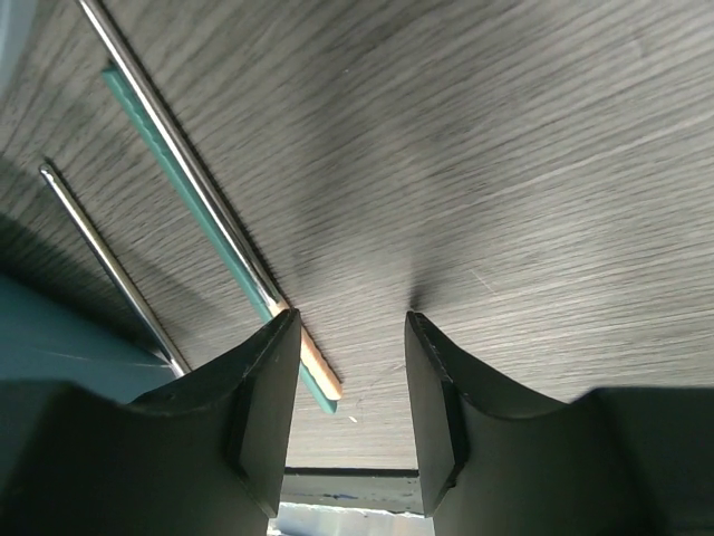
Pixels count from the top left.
I want the one farther from the camera, the spot at (181, 293) or the table @ (536, 134).
the spot at (181, 293)
I'd like the distance from the camera to the spot at (171, 185). In inches, please. Round it.
5 inches
Are the camera and the spot at (392, 185) separated by more than 6 inches? Reply YES or NO.
NO
I'm trying to figure out how much farther back the spot at (155, 353) is than the spot at (447, 383). Any idea in inches? Round it.
5 inches
Who's closer to the camera, the spot at (693, 22) or the spot at (126, 200)?
the spot at (693, 22)
